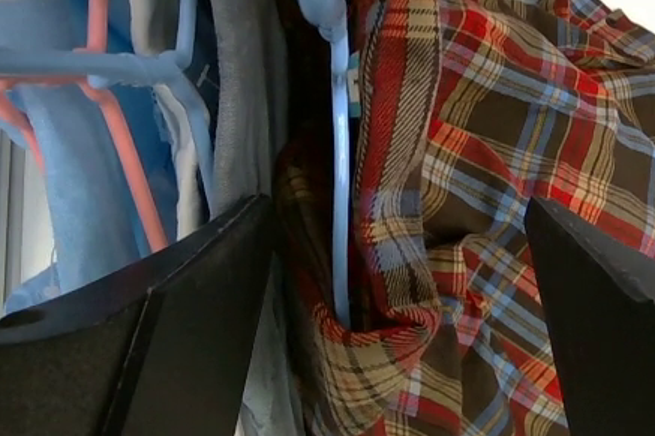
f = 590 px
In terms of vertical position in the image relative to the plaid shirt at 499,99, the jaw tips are further down.
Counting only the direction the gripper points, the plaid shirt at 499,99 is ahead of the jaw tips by 9.0 inches.
